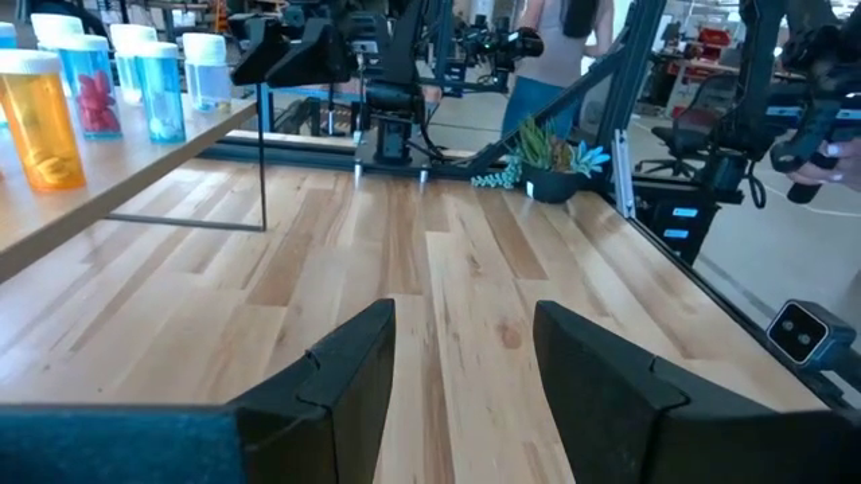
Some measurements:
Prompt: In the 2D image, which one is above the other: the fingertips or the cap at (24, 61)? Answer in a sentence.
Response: The cap at (24, 61) appears above the fingertips in the 2D image.

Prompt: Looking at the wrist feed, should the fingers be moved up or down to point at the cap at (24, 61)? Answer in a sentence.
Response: Per the wrist feed, pointing the jaws at the cap at (24, 61) needs a move up.

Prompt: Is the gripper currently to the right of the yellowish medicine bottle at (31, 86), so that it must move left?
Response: Yes.

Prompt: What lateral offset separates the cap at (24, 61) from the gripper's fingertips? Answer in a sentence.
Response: Relative to the jaws, the side-to-side position of the cap at (24, 61) is 19.0cm to the left.

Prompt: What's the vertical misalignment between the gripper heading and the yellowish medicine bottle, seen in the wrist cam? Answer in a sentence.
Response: From the hand camera's perspective, the yellowish medicine bottle is offset from the gripper centerline by 5.6cm up.

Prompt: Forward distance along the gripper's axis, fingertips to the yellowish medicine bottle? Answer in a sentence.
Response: In the gripper's forward direction, the gap from the tips to the yellowish medicine bottle measures 11.0cm.

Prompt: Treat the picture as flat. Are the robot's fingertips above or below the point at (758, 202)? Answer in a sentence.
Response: The robot's fingertips appear below the point at (758, 202) in the picture.

